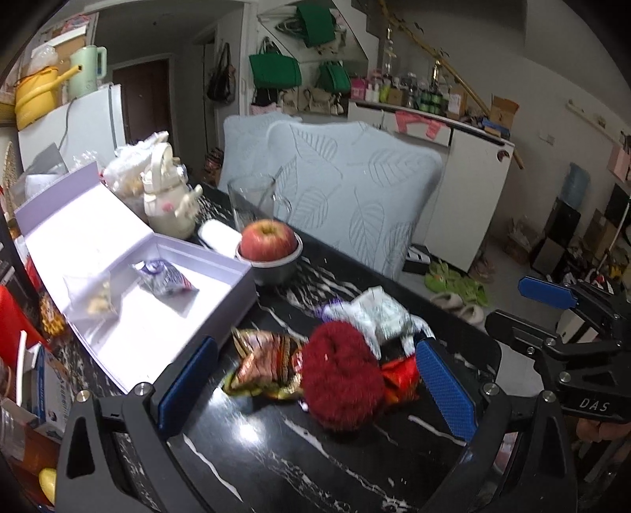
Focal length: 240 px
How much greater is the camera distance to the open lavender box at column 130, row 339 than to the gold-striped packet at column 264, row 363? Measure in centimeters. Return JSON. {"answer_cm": 3}
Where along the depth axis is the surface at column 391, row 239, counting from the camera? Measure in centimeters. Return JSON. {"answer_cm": 49}
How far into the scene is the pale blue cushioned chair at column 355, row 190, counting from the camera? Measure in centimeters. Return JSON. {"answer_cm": 52}
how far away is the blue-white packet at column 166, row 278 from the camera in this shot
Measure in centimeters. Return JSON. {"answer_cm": 29}
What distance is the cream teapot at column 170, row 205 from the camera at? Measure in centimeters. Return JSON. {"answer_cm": 37}
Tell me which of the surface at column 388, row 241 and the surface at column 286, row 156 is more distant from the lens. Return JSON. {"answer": "surface at column 286, row 156"}
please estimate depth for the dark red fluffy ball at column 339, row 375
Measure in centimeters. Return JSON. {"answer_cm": 18}
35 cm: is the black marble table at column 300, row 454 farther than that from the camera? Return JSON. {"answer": false}
